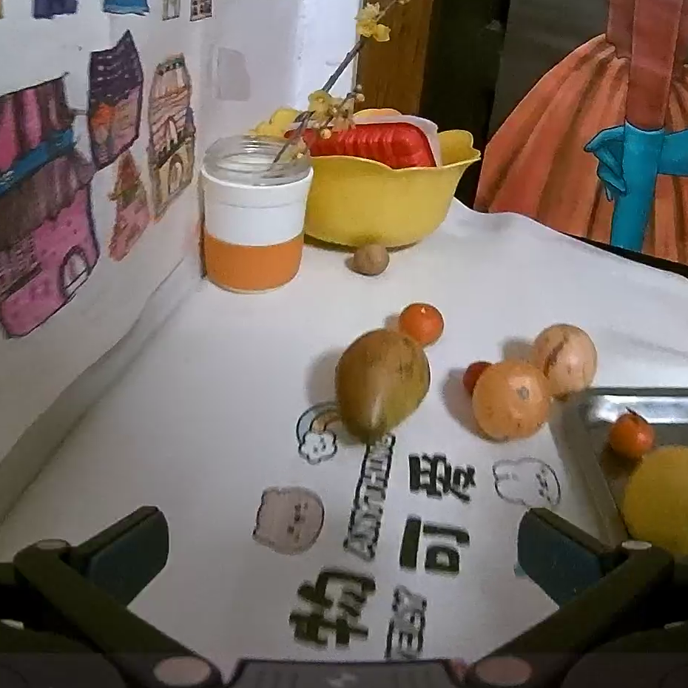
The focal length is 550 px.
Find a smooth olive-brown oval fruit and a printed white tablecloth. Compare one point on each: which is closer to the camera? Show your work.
Smooth olive-brown oval fruit: pixel (382, 380), depth ≈ 28.3 cm
Printed white tablecloth: pixel (205, 384), depth ≈ 33.0 cm
Compare the depths: 28.3 < 33.0
Answer: smooth olive-brown oval fruit
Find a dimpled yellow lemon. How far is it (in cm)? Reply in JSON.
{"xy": [672, 501], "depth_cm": 22.9}
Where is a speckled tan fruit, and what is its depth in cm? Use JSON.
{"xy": [563, 359], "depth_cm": 33.6}
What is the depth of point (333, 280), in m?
0.452
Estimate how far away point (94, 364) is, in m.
0.292
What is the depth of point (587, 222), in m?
0.824
